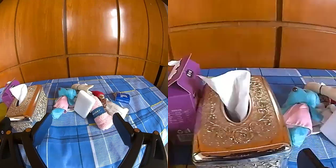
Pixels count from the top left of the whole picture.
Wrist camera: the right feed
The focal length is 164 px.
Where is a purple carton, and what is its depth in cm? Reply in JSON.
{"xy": [178, 98], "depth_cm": 23.4}
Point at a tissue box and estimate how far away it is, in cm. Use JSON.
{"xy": [242, 130], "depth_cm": 19.1}
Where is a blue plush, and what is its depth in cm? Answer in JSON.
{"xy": [303, 101], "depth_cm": 32.0}
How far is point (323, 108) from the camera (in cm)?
32.9
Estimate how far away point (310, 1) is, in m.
0.431
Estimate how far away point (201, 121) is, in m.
0.215
